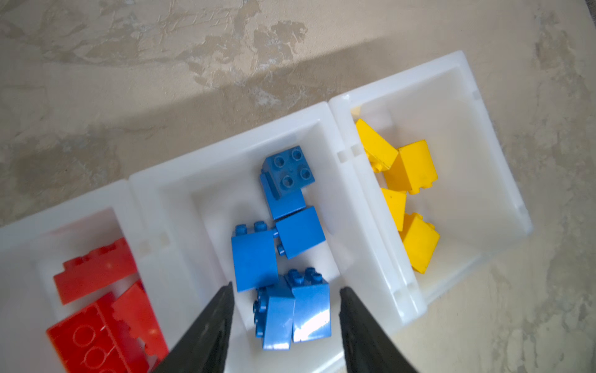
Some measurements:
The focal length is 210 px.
<question>When you look at this picture and think about how far things are from the camera, which would you say is nearer, the point at (507, 45) or the point at (210, 334)?
(A) the point at (507, 45)
(B) the point at (210, 334)</question>
<answer>B</answer>
<question>Straight-line distance, the point at (108, 215) to the point at (241, 296)?
(A) 0.184 meters
(B) 0.117 meters</question>
<answer>B</answer>
<question>Identify the one closer to the camera: the point at (431, 118) or the point at (108, 215).
(A) the point at (431, 118)
(B) the point at (108, 215)</question>
<answer>B</answer>
<question>Between the point at (196, 258) and the point at (241, 296), which is further from where the shot was taken?
(A) the point at (196, 258)
(B) the point at (241, 296)</question>
<answer>B</answer>
<question>How far is the point at (226, 262) from me, looking through this camera?
(A) 0.085 meters
(B) 0.040 meters
(C) 0.018 meters
(D) 0.182 meters</question>
<answer>D</answer>
<question>How far from the point at (507, 45) is the point at (226, 262)?
(A) 0.930 meters
(B) 0.430 meters
(C) 0.198 meters
(D) 2.014 meters</question>
<answer>B</answer>
<question>how far is it the point at (210, 334) to the point at (431, 118)
(A) 0.226 meters
(B) 0.493 meters</question>
<answer>A</answer>
